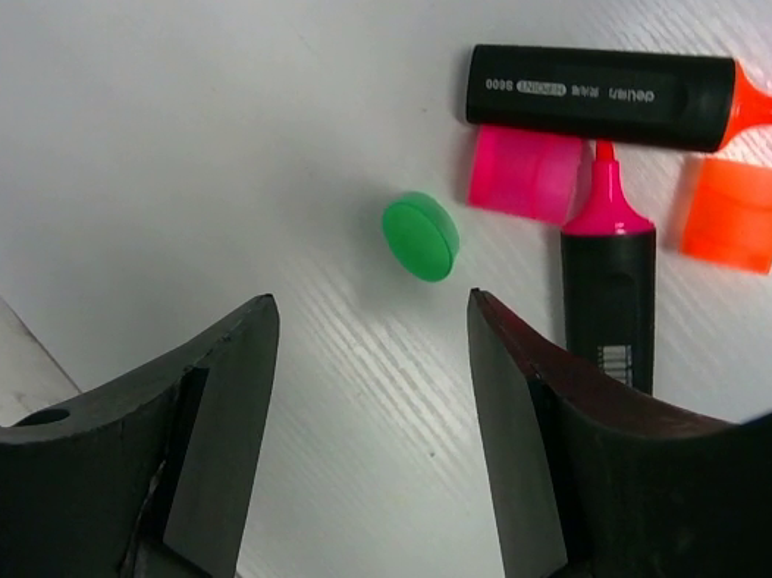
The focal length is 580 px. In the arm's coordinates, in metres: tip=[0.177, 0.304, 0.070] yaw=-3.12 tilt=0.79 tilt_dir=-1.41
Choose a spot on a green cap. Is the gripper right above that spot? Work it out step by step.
Green cap: at (420, 232)
Where the gripper would land: (396, 274)
Offset right in the picture ~ 0.010 m
Offset up in the picture ~ 0.016 m
Picture right, in the arm's axes = (cos(yaw), sin(yaw)) = (cos(-3.12), sin(-3.12)) = (-1.000, -0.022)
Picture up, in the arm's axes = (-sin(yaw), cos(yaw)) = (0.022, -1.000)
Move = offset right * picture right + offset up * picture up = 0.010 * (-1.000, -0.022) + 0.016 * (0.022, -1.000) = (-0.010, -0.016) m
Target = tip + move = (0.177, 0.304) + (-0.010, -0.016) = (0.167, 0.288) m
Length of the move = sqrt((-0.010)**2 + (-0.016)**2) = 0.019 m
Lined up (within 0.02 m)? 0.019 < 0.02, so yes
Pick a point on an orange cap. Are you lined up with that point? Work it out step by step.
Orange cap: at (743, 203)
Where the gripper would land: (396, 274)
Offset right in the picture ~ 0.103 m
Offset up in the picture ~ 0.024 m
Picture right, in the arm's axes = (cos(yaw), sin(yaw)) = (cos(-3.12), sin(-3.12)) = (-1.000, -0.022)
Picture up, in the arm's axes = (-sin(yaw), cos(yaw)) = (0.022, -1.000)
Move = offset right * picture right + offset up * picture up = 0.103 * (-1.000, -0.022) + 0.024 * (0.022, -1.000) = (-0.102, -0.026) m
Target = tip + move = (0.177, 0.304) + (-0.102, -0.026) = (0.075, 0.278) m
Length of the move = sqrt((-0.102)**2 + (-0.026)**2) = 0.105 m
Lined up (within 0.02 m)? 0.105 >= 0.02, so no
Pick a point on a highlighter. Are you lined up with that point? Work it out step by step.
Highlighter: at (680, 101)
Where the gripper would land: (396, 274)
Offset right in the picture ~ 0.083 m
Offset up in the picture ~ 0.052 m
Picture right, in the arm's axes = (cos(yaw), sin(yaw)) = (cos(-3.12), sin(-3.12)) = (-1.000, -0.022)
Picture up, in the arm's axes = (-sin(yaw), cos(yaw)) = (0.022, -1.000)
Move = offset right * picture right + offset up * picture up = 0.083 * (-1.000, -0.022) + 0.052 * (0.022, -1.000) = (-0.082, -0.054) m
Target = tip + move = (0.177, 0.304) + (-0.082, -0.054) = (0.095, 0.250) m
Length of the move = sqrt((-0.082)**2 + (-0.054)**2) = 0.098 m
Lined up (within 0.02 m)? 0.098 >= 0.02, so no
